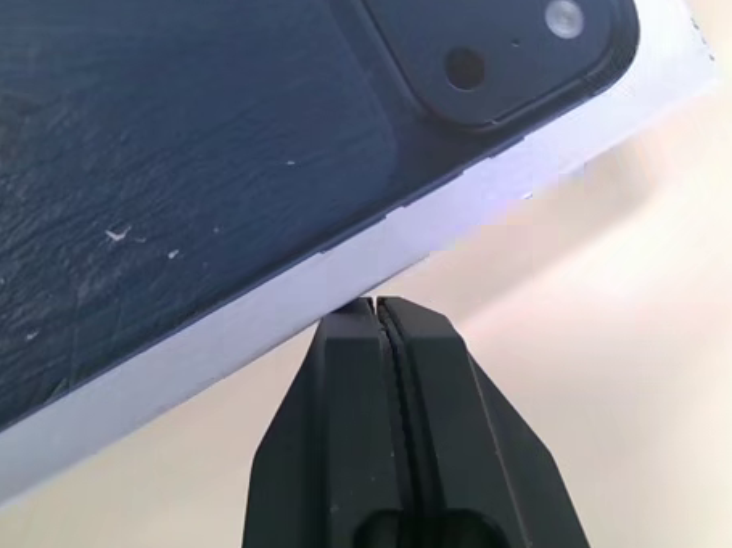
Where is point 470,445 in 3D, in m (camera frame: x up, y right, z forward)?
(-0.018, 0.011, 0.066)

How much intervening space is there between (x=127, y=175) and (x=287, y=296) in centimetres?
2.9

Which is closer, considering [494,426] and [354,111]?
[494,426]

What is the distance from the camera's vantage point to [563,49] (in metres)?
0.11

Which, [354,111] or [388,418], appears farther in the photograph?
[354,111]

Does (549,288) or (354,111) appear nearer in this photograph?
(354,111)

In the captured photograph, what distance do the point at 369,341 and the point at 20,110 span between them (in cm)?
5.9

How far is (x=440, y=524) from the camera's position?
61mm

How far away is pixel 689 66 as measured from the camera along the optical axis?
111mm

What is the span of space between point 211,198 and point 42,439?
40 millimetres

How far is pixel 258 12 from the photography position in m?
0.10

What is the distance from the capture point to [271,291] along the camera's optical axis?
86 millimetres

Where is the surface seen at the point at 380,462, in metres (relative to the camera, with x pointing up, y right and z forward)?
(-0.019, 0.001, 0.064)

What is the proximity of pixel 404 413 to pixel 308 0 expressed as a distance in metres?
0.07

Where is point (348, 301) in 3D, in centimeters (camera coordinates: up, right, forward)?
(-0.4, -0.3, 8.9)

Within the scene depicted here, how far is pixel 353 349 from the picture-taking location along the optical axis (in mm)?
79

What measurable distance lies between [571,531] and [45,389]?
2.66 inches

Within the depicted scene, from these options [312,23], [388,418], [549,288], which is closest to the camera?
[388,418]

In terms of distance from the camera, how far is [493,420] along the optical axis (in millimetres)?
72

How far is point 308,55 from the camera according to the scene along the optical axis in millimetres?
98

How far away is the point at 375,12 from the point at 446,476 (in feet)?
0.23

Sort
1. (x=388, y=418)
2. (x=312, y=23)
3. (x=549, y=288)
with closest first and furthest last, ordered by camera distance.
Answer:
(x=388, y=418)
(x=312, y=23)
(x=549, y=288)

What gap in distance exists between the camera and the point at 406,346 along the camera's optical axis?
3.17 inches
